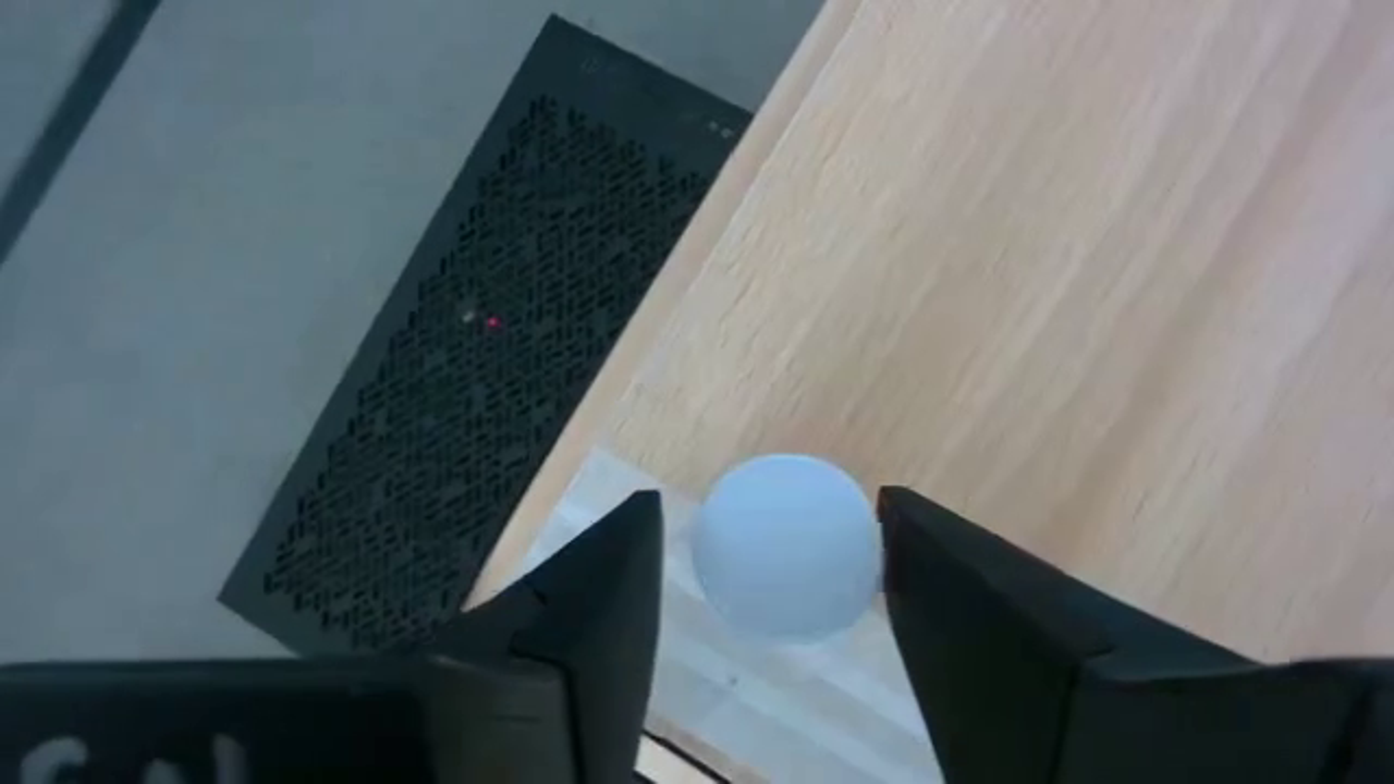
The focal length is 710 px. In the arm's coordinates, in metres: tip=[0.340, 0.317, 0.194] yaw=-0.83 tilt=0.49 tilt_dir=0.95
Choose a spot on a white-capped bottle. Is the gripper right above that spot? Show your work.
White-capped bottle: pixel (787, 543)
Where the gripper would land: (769, 521)
Gap right in the image ≈ 0.002 m
Gap up in the image ≈ -0.002 m
Image right, in the arm's axes = (cos(yaw), sin(yaw)) = (cos(-0.83), sin(-0.83)) = (0.675, -0.738)
Image up, in the arm's axes = (-sin(yaw), cos(yaw)) = (0.738, 0.675)
Move = gap right × image right + gap up × image up = 0.002 × (0.675, -0.738) + (-0.002) × (0.738, 0.675) = (0.000, -0.003) m
Goal = tip + move = (0.340, 0.317) + (0.000, -0.003) = (0.340, 0.314) m
Length of the move = √(0.000² + (-0.003)²) = 0.003 m
Lined up (within 0.02 m)? 0.003 < 0.02, so yes
